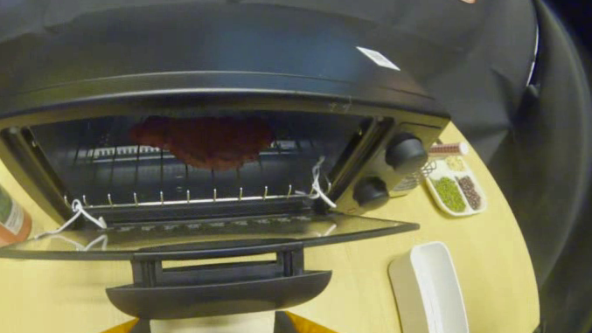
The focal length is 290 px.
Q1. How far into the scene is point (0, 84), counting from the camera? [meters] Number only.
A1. 0.290

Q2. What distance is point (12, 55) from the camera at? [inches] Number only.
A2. 10.7

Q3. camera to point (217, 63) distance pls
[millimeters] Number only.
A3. 146

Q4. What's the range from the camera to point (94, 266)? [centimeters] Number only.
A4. 19.5

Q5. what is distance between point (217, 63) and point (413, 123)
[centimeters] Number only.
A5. 13.9

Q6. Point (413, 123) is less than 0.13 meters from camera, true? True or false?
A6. false

